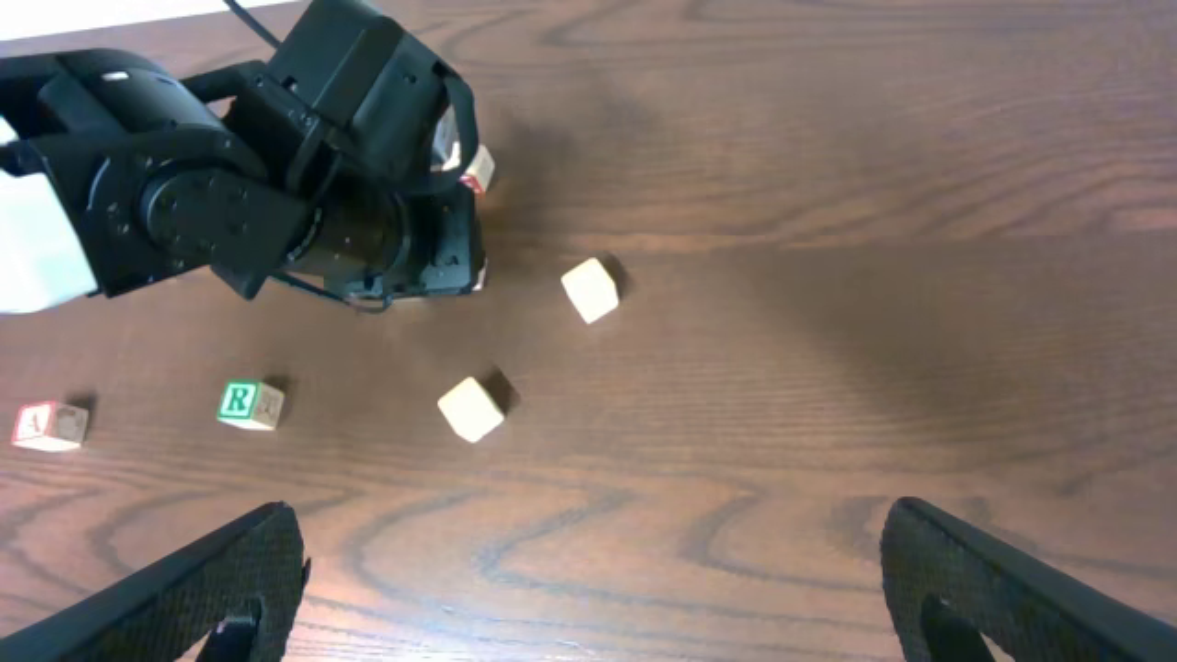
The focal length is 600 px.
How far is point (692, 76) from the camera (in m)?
0.522
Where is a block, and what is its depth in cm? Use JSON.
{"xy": [468, 405], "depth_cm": 40.9}
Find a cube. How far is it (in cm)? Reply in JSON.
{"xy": [251, 401], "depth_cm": 43.8}
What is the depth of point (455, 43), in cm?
58.7
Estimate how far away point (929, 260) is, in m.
0.424
